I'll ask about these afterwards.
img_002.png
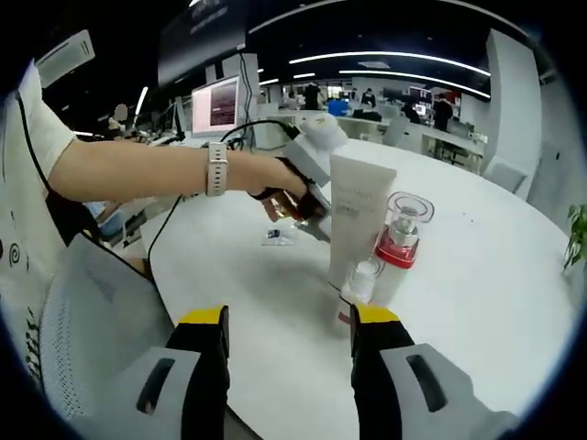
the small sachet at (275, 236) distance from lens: 15 inches.
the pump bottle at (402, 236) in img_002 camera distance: 5 inches.
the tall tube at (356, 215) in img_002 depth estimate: 7 inches.
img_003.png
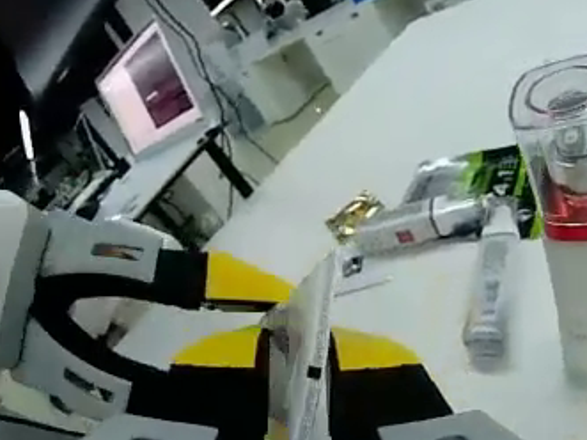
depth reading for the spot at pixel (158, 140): 31 inches.
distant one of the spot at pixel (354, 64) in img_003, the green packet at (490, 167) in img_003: The spot at pixel (354, 64) in img_003.
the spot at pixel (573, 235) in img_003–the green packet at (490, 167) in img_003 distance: 10 inches.
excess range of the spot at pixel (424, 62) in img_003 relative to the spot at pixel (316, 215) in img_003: 8 inches.
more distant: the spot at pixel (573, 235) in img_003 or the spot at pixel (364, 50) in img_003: The spot at pixel (364, 50) in img_003.
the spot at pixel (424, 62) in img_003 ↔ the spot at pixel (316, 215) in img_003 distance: 17 inches.
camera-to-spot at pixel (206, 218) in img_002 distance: 18 inches.
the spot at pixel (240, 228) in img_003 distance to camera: 24 inches.
